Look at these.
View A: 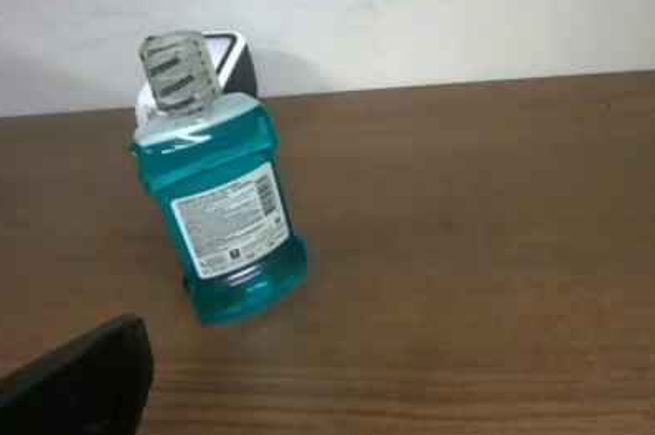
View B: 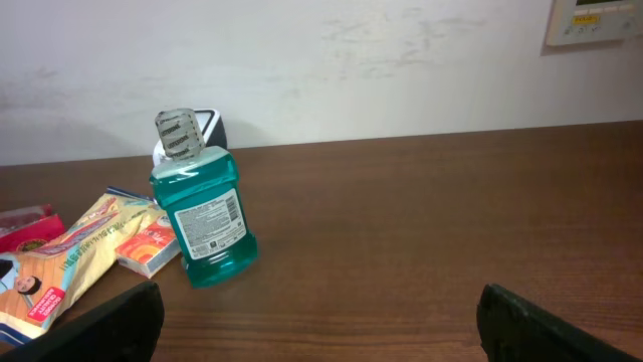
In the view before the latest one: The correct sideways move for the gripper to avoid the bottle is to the right.
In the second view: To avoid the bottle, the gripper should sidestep right.
